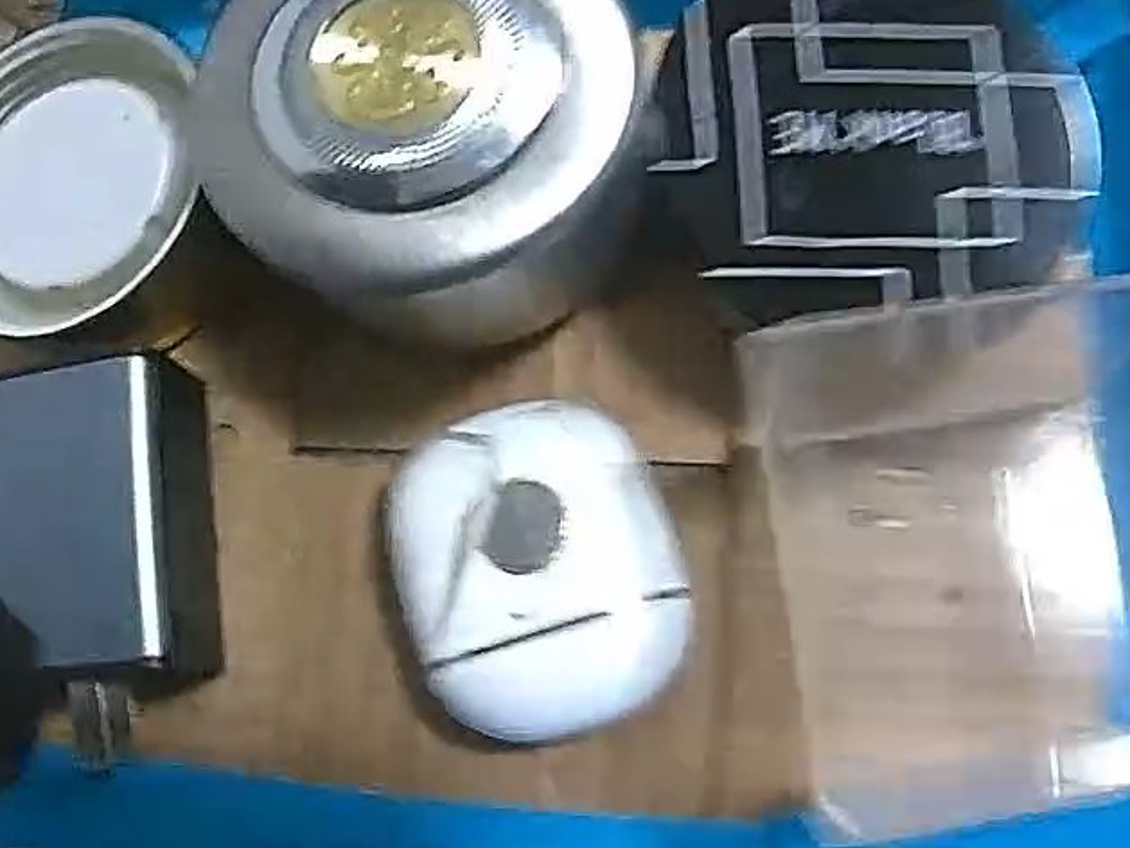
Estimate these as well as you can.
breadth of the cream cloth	not visible
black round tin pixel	column 872, row 139
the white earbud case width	4.4 centimeters
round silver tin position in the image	column 423, row 121
